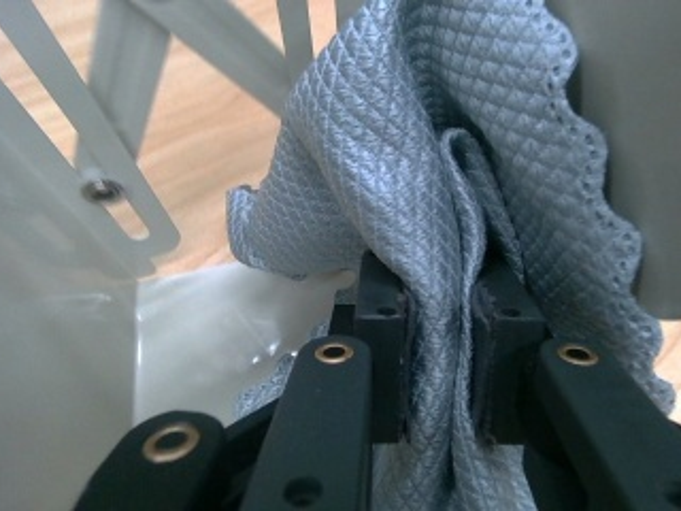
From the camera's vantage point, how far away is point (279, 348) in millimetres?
155

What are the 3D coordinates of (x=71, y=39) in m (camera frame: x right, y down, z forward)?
(-0.137, -0.111, 0.247)

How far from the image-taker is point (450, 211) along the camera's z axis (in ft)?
0.284

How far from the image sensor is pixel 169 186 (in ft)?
0.637

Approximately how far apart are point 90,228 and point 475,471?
0.124m

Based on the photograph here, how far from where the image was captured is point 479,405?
0.081 m

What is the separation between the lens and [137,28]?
10.0cm

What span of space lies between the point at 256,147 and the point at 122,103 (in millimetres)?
92

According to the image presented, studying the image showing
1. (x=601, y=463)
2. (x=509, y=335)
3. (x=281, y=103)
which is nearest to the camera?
(x=601, y=463)

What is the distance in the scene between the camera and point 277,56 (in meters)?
0.113

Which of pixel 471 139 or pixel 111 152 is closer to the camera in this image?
pixel 471 139

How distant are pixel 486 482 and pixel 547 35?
7.7 cm

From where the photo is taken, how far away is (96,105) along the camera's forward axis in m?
0.111

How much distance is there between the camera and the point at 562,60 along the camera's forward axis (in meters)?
0.070

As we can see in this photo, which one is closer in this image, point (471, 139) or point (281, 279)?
point (471, 139)

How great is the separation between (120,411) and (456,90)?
0.133 m

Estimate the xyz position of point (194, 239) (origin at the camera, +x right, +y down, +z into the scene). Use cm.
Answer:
(-5.4, -0.6, 18.0)
